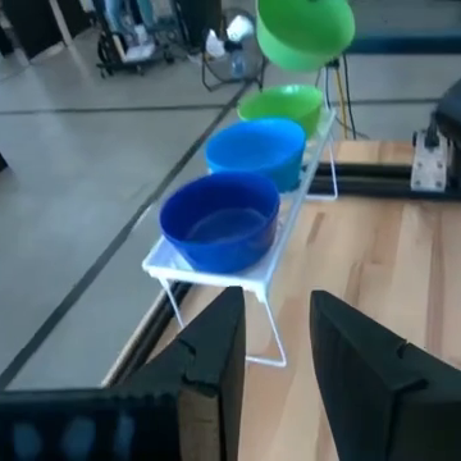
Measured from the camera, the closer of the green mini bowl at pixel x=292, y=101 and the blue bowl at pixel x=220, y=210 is the blue bowl.
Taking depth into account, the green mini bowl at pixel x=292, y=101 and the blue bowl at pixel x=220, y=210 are 23.0cm apart.
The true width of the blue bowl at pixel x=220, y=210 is 11.3cm.
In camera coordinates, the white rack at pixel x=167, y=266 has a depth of 41.2cm.
